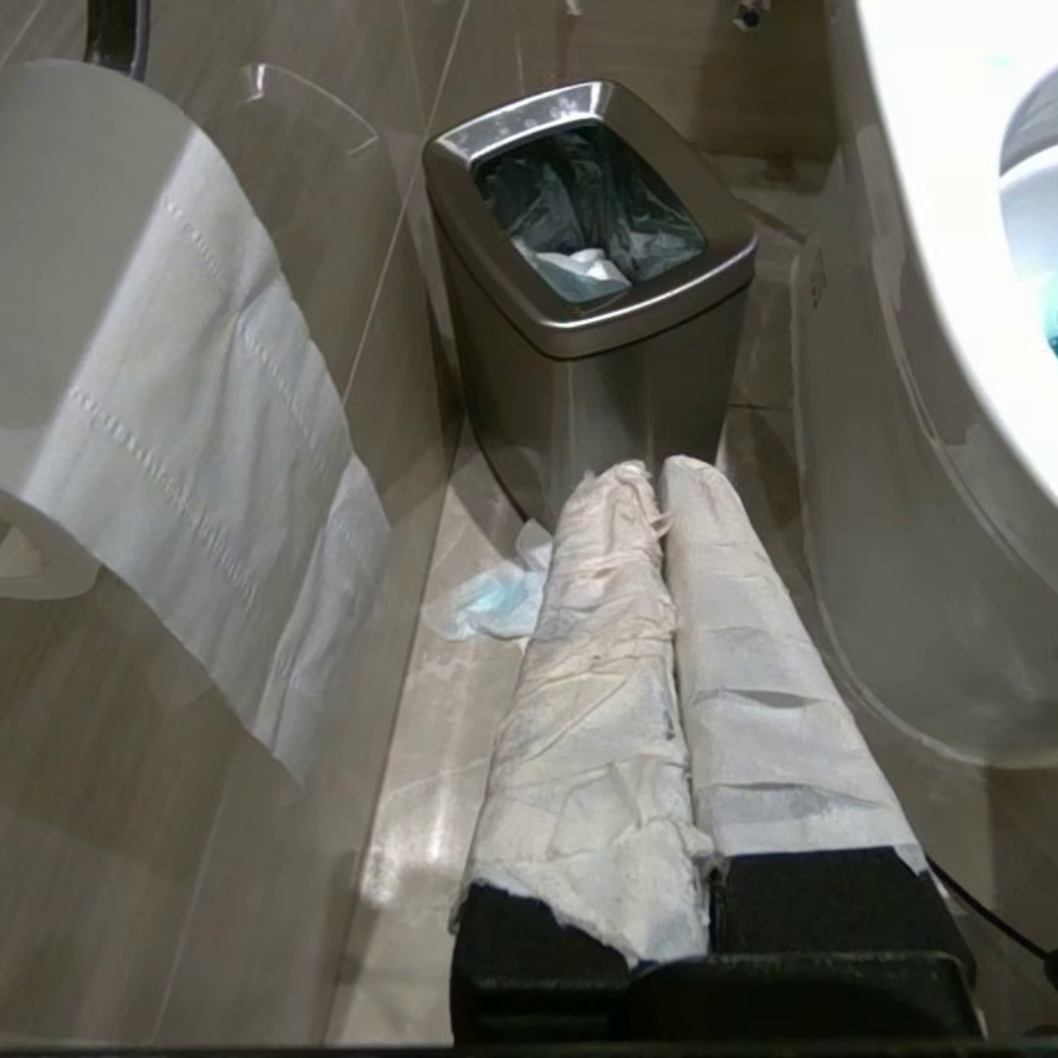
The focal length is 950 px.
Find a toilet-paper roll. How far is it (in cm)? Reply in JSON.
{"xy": [60, 357], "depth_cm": 18.6}
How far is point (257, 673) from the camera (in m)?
0.283
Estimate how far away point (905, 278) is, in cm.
47.3
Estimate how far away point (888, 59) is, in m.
0.528
